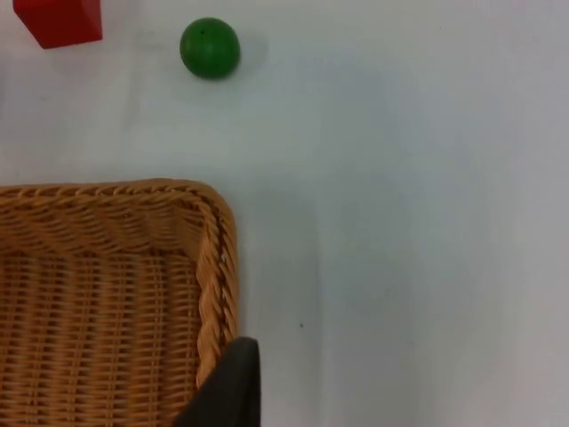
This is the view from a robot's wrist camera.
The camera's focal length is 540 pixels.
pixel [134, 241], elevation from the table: 2.3 cm.
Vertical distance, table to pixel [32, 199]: 6.6 cm.
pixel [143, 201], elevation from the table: 6.6 cm.
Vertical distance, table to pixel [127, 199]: 6.7 cm.
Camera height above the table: 36.4 cm.
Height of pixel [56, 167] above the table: 0.0 cm.
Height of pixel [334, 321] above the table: 0.0 cm.
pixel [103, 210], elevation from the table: 5.9 cm.
